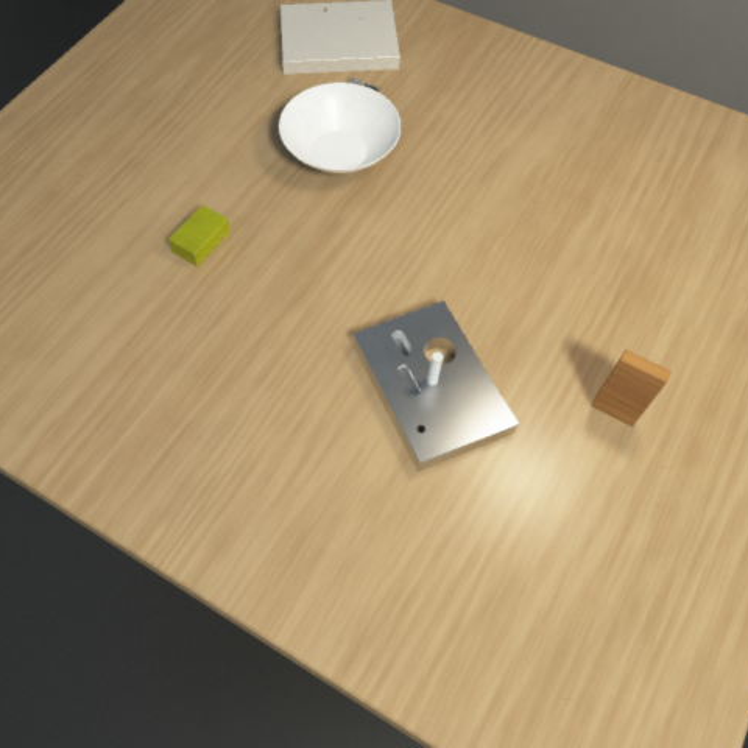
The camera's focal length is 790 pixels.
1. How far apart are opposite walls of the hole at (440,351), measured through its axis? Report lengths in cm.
2.9
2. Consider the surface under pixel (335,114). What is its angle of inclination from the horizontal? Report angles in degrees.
44
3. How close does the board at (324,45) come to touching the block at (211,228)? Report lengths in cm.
23.0
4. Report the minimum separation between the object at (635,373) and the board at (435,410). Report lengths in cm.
7.6
